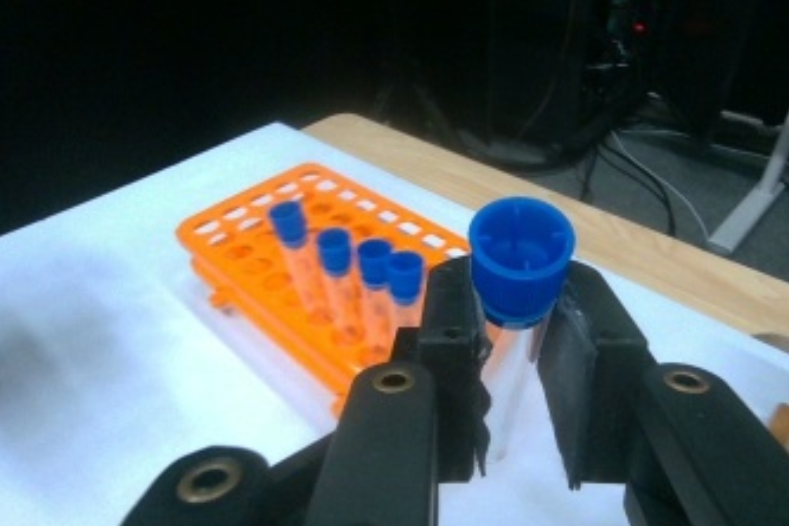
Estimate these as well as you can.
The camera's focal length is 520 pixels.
**Question:** Teleop here, how wide is the blue screw cap near (520, 235) so I can set the jaws?
**Answer:** Something like 1.3 cm.

**Question:** I need to know which is nearer the camera, the orange rack or the blue screw cap near (520, 235).
**Answer:** The blue screw cap is nearer the lens.

**Question:** How long is it, the blue screw cap near (520, 235)?
**Answer:** Somewhere around 2.0 cm.

**Question:** Report the point-to-point distance between the orange rack near (228, 238) and the blue-capped tube near (287, 216).
**Answer:** Approximately 13.8 cm.

